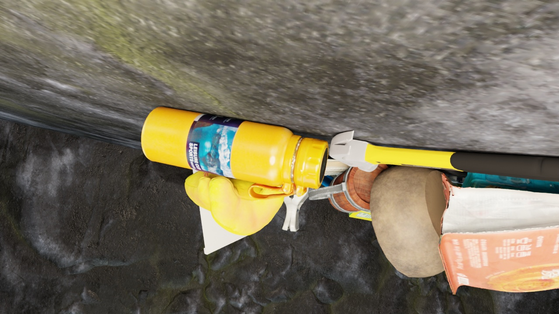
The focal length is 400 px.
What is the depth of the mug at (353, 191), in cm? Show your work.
Opposite edges: (309, 198), (387, 166)
True size: about 14.0 cm
Size in pixels = sqrt((387 - 309)^2 + (198 - 166)^2) = 84 px
Depth = focal length * true size / size in pixels = 400 * 14.0 / 84 = 66.7 cm
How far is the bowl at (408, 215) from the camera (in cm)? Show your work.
Opposite edges: (409, 166), (409, 277)
True size: about 15.6 cm
Size in pixels = 277 - 166 = 111 px
Depth = focal length * true size / size in pixels = 400 * 15.6 / 111 = 56.2 cm
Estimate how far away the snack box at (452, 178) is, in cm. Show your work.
Opposite edges: (354, 218), (462, 176)
True size: about 21.0 cm
Size in pixels = sqrt((462 - 354)^2 + (218 - 176)^2) = 116 px
Depth = focal length * true size / size in pixels = 400 * 21.0 / 116 = 72.4 cm
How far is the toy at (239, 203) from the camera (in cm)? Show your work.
Opposite edges: (184, 182), (271, 219)
True size: about 15.2 cm
Size in pixels = sqrt((271 - 184)^2 + (219 - 182)^2) = 95 px
Depth = focal length * true size / size in pixels = 400 * 15.2 / 95 = 64.0 cm
